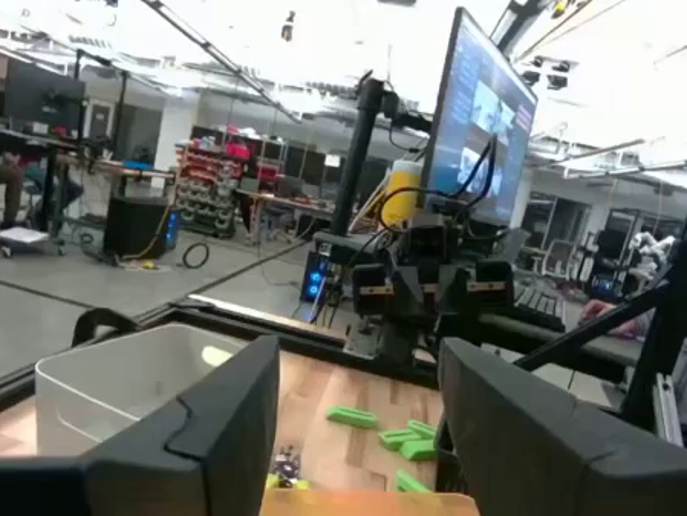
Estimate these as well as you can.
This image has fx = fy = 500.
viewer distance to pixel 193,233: 485 cm
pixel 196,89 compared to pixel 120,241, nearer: pixel 120,241
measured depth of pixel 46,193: 393 cm
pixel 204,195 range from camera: 470 cm
